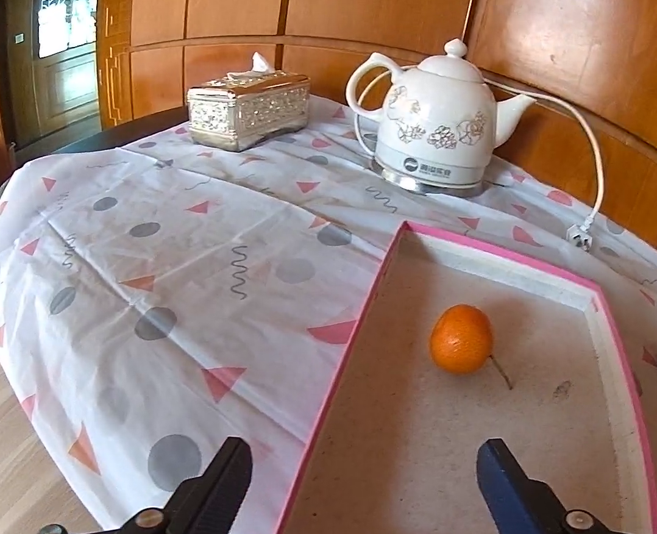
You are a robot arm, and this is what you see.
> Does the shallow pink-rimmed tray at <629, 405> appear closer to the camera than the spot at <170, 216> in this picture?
yes
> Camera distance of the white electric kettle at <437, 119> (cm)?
about 39.3cm
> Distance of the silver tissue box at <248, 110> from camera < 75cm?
yes
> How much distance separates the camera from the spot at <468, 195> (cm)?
about 45.6cm
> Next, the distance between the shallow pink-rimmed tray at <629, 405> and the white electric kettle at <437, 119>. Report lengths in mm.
about 345mm
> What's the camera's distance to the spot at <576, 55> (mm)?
about 374mm
